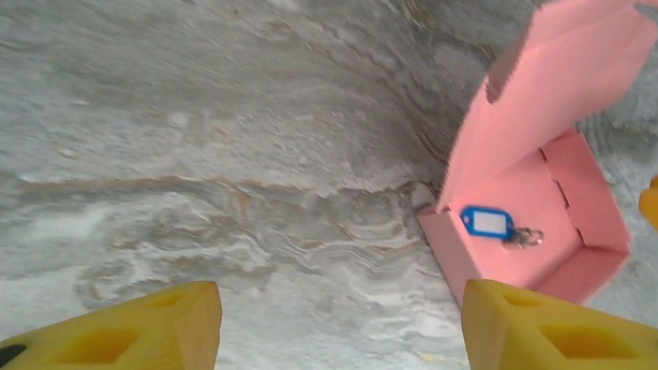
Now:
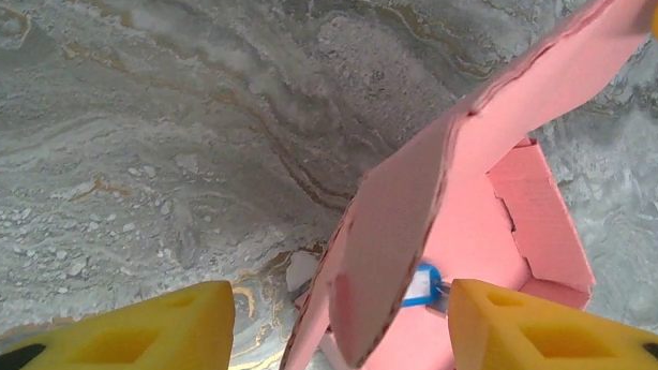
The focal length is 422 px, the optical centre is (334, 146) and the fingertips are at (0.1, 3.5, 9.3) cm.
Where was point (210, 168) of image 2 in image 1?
[372, 121]
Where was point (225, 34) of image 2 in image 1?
[383, 48]
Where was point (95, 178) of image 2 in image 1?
[314, 113]
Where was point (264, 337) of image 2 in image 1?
[397, 232]
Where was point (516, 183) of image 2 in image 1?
[567, 169]
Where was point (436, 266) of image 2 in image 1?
[509, 214]
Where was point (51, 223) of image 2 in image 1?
[292, 132]
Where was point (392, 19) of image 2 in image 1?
[479, 52]
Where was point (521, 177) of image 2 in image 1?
[570, 162]
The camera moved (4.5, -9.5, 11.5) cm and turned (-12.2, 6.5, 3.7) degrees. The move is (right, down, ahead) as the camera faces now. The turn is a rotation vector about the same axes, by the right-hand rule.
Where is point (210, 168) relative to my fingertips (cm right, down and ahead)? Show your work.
Same point in image 1: (372, 121)
Lens distortion: small
Without the rotation = (372, 121) rotated by (12.2, -6.5, -3.7) degrees = (320, 28)
Shift in y = 28 - 168 = -140 px
Pixels from centre = 28 - 146 = -118 px
Depth = (focal length · move down - pixels from centre · move ahead) / shift = (422 · (-9.5) - (-118) · 11.5) / (-140) = (-4009 - (-1357)) / (-140) = -2652 / (-140) = 18.9 cm
Right of the camera = (x - centre x) · depth / focal length = (210 - 334) · 18.9 / 422 = -5.6 cm
Down from the camera = (y - centre y) · depth / focal length = (168 - 146) · 18.9 / 422 = 1.0 cm
Offset = (right, down, depth) - fingertips = (-5.6, 1.0, 18.9) - (0.1, 3.5, 9.3) = (-5.7, -2.5, 9.6) cm
Between the fingers? no
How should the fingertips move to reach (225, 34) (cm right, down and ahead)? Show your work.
Same point in image 1: (383, 48)
Lens distortion: small
Without the rotation = (383, 48) rotated by (12.2, -6.5, -3.7) degrees = (327, -54)
Shift in x = 327 - 225 = 102 px
Pixels from centre = 327 - 334 = -7 px
Depth = (focal length · move right - pixels from centre · move ahead) / shift = (422 · 4.5 - (-7) · 11.5) / 102 = (1899 - (-80.5)) / 102 = 1979.5 / 102 = 19.4 cm
Right of the camera = (x - centre x) · depth / focal length = (225 - 334) · 19.4 / 422 = -5.0 cm
Down from the camera = (y - centre y) · depth / focal length = (34 - 146) · 19.4 / 422 = -5.1 cm
Offset = (right, down, depth) - fingertips = (-5.0, -5.1, 19.4) - (0.1, 3.5, 9.3) = (-5.1, -8.6, 10.1) cm
Between the fingers? no
